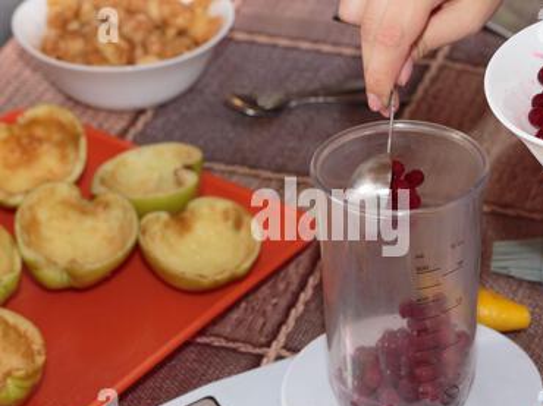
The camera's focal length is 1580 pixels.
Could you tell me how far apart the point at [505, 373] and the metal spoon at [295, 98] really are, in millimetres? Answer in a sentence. Going straight from the point at [505, 373] to the metal spoon at [295, 98] covers 306 millimetres.
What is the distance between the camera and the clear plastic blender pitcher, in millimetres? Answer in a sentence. The distance from the camera to the clear plastic blender pitcher is 750 millimetres.
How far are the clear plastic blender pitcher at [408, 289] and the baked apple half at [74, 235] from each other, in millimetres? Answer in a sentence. In the real scene, the clear plastic blender pitcher at [408, 289] and the baked apple half at [74, 235] are separated by 227 millimetres, point to point.
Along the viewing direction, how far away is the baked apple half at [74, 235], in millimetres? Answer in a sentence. The baked apple half at [74, 235] appears at a camera distance of 885 millimetres.
